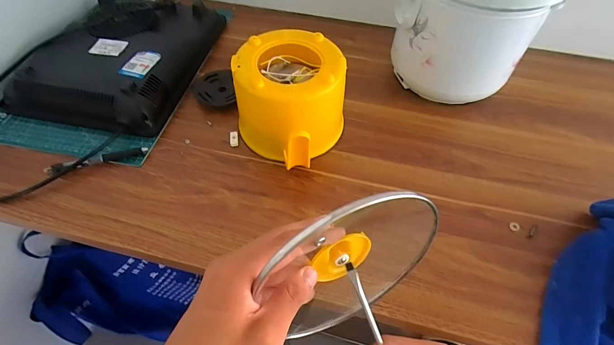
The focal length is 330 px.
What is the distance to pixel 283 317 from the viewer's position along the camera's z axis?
0.684 ft

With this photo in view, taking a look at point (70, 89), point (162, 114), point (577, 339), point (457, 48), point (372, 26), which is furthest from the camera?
point (372, 26)

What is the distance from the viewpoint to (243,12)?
74.6 centimetres

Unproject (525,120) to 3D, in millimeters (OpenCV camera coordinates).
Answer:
(379, -90, 567)

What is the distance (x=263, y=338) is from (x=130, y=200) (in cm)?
34.0

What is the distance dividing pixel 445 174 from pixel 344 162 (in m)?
0.150

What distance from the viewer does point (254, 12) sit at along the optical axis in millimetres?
752

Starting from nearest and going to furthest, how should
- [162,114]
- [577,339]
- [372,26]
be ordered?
[577,339] < [162,114] < [372,26]

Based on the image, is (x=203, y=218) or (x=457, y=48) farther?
(x=457, y=48)

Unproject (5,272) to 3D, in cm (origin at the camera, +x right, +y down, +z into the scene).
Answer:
(-61.7, 20.6, 66.9)

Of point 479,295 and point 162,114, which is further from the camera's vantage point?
point 162,114

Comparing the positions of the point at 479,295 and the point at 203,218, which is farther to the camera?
the point at 203,218

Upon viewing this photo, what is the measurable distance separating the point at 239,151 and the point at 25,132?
353 millimetres

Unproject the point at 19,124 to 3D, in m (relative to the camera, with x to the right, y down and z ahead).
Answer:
(-0.471, -0.078, 0.535)

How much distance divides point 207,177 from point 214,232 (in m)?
0.091

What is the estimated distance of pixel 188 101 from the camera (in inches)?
22.40

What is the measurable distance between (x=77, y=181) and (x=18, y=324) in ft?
1.758

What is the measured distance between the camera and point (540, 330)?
35.9cm

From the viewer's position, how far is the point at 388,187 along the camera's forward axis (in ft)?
1.557

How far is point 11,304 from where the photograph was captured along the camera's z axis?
0.705 m

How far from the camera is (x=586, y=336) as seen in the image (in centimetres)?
33.6

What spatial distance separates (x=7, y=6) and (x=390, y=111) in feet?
2.166

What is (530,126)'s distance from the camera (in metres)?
0.557
